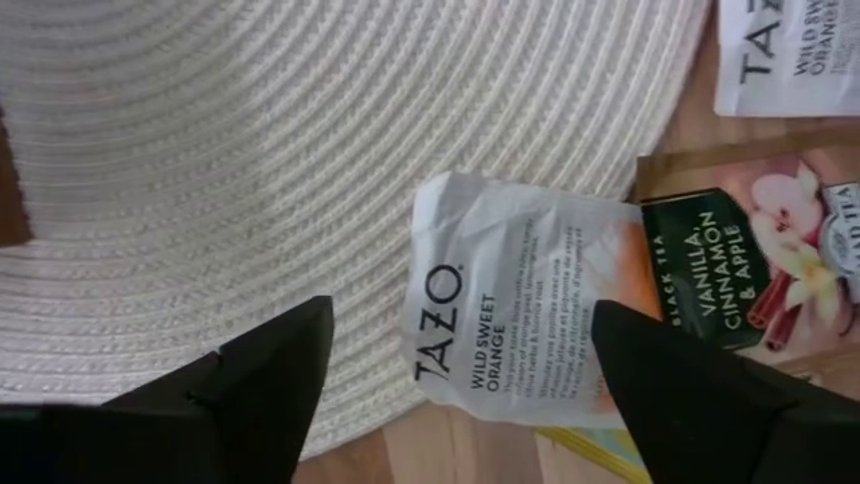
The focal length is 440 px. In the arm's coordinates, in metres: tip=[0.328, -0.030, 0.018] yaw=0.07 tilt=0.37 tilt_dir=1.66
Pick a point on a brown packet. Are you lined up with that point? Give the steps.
Brown packet: at (750, 203)
Where the gripper would land: (470, 316)
Offset right in the picture ~ 0.080 m
Offset up in the picture ~ 0.031 m
Picture right, in the arm's axes = (cos(yaw), sin(yaw)) = (cos(0.07), sin(0.07)) = (0.998, 0.070)
Picture up, in the arm's axes = (-sin(yaw), cos(yaw)) = (-0.070, 0.998)
Move = offset right * picture right + offset up * picture up = 0.080 * (0.998, 0.070) + 0.031 * (-0.070, 0.998) = (0.078, 0.037) m
Target = tip + move = (0.328, -0.030) + (0.078, 0.037) = (0.406, 0.007) m
Distance to move = sqrt(0.078**2 + 0.037**2) = 0.086 m
Lined up (within 0.02 m)? 0.086 >= 0.02, so no
